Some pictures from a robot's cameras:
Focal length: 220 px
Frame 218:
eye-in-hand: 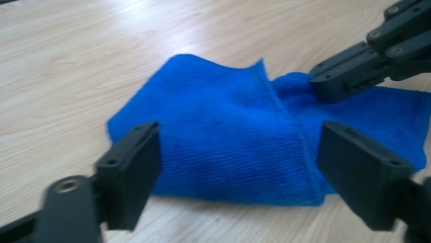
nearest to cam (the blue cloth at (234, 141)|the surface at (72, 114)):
blue cloth at (234, 141)
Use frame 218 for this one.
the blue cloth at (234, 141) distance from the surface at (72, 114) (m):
0.149
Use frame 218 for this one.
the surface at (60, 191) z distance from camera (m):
0.061
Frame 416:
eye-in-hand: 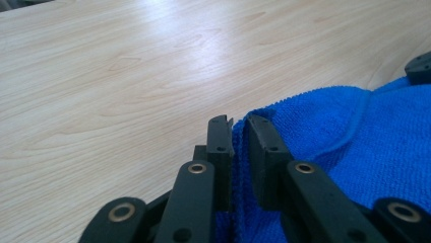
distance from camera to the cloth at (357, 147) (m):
0.152
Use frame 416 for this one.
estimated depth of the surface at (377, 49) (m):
0.237
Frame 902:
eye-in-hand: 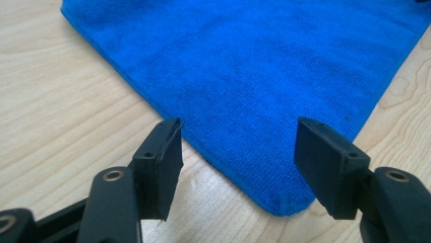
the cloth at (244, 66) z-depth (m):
0.170
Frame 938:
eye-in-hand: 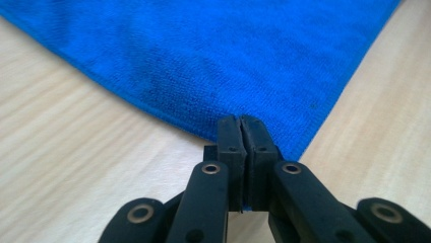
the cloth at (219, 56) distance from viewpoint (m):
0.146
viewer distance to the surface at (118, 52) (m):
0.136
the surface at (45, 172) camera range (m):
0.111
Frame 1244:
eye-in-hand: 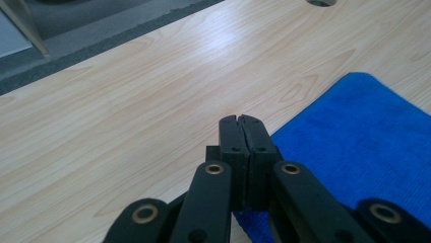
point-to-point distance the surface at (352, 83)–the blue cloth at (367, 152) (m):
0.078
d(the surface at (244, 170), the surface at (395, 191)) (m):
0.165
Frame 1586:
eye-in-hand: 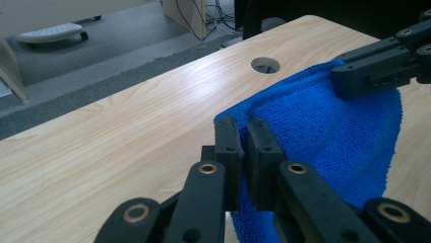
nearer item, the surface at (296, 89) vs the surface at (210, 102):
surface at (296, 89)
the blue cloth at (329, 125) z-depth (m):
0.139
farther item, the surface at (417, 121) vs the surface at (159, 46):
surface at (159, 46)
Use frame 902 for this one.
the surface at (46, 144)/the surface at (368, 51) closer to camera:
surface at (46, 144)
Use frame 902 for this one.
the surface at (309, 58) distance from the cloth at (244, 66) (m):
0.056
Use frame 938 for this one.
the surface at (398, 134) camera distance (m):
0.142
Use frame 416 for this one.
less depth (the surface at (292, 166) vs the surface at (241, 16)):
surface at (292, 166)
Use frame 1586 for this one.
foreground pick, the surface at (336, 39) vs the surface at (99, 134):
surface at (99, 134)
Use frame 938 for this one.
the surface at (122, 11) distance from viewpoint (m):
0.159
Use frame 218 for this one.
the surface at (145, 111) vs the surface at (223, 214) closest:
surface at (223, 214)
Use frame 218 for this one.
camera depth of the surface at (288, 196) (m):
0.134
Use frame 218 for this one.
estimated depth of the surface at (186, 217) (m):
0.145
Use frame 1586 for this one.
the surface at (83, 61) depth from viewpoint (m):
1.409
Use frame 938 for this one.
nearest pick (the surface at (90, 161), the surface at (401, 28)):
surface at (90, 161)
